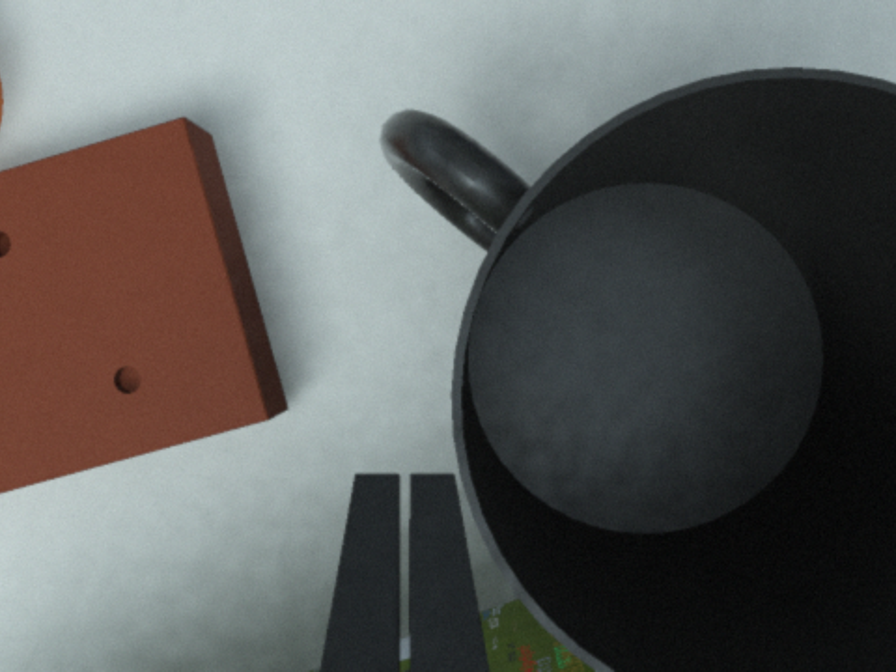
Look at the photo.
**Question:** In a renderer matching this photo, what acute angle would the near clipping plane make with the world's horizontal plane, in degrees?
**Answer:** 2 deg

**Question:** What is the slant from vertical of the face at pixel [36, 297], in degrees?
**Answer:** 90 deg

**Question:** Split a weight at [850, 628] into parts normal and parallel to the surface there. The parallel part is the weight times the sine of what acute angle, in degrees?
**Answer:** 90 deg

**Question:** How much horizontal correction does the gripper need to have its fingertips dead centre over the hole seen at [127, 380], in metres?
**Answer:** 0.080m

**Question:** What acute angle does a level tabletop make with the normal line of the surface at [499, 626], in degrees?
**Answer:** 0 deg

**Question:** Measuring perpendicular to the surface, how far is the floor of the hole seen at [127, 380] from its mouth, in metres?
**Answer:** 0.004m

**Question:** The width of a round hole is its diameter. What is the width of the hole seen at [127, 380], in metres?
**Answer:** 0.007m

